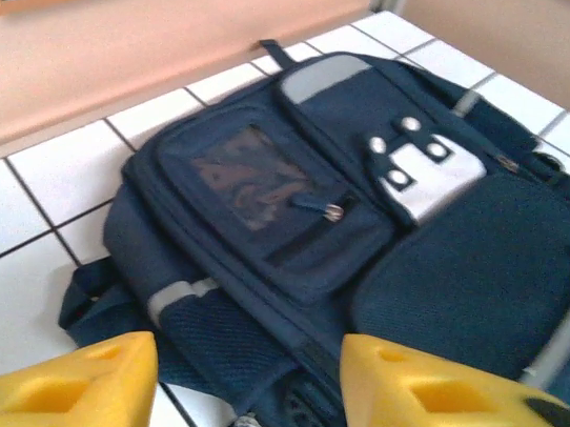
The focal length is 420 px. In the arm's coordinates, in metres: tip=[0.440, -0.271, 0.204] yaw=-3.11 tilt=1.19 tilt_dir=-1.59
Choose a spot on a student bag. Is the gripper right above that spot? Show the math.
Student bag: at (327, 253)
Where the gripper would land: below the picture
Offset right in the picture ~ 0.074 m
Offset up in the picture ~ 0.126 m
Picture right, in the arm's axes = (cos(yaw), sin(yaw)) = (cos(-3.11), sin(-3.11)) = (-1.000, -0.032)
Picture up, in the arm's axes = (-sin(yaw), cos(yaw)) = (0.032, -1.000)
Move = offset right * picture right + offset up * picture up = 0.074 * (-1.000, -0.032) + 0.126 * (0.032, -1.000) = (-0.070, -0.128) m
Target = tip + move = (0.440, -0.271) + (-0.070, -0.128) = (0.370, -0.399) m
Distance to move = sqrt((-0.070)**2 + (-0.128)**2) = 0.146 m
Lined up (within 0.02 m)? 0.146 >= 0.02, so no
